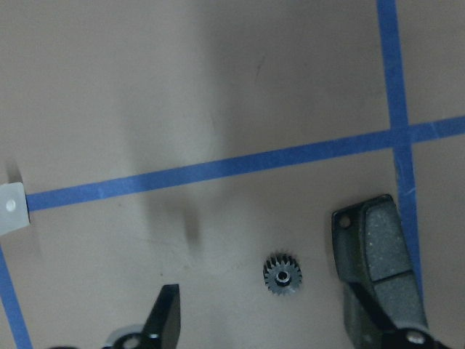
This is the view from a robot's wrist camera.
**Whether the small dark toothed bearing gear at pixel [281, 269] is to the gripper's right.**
Yes

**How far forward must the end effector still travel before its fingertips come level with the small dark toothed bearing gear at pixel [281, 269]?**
3.8 centimetres

